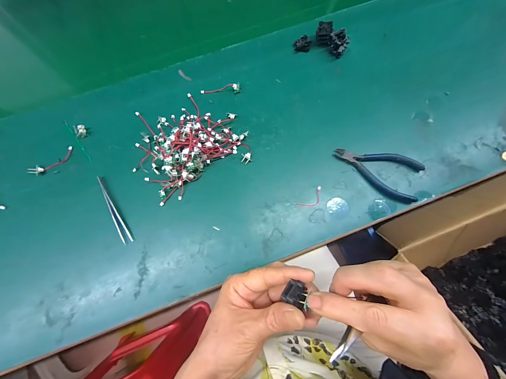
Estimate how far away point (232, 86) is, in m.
0.34
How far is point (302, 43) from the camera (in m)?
0.35
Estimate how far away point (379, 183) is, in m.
0.29
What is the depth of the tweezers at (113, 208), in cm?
29.3
